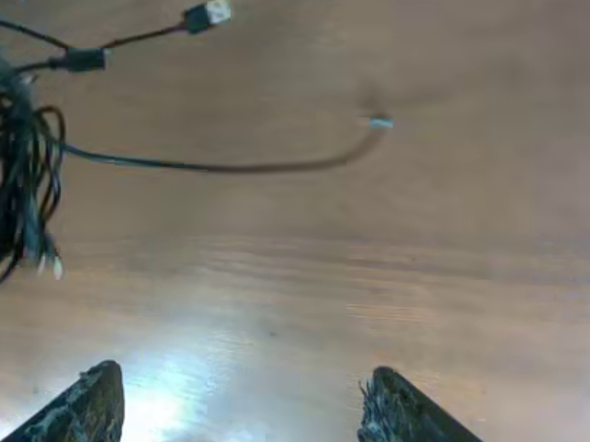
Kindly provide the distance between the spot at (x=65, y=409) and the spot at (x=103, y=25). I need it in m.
About 0.600m.
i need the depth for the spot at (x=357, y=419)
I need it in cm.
Close to 40.1cm.
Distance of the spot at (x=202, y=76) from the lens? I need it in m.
About 0.484m.
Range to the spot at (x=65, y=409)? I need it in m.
About 0.068m.
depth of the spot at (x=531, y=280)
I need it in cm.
I'd estimate 34.1cm.
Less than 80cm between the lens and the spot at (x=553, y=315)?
yes
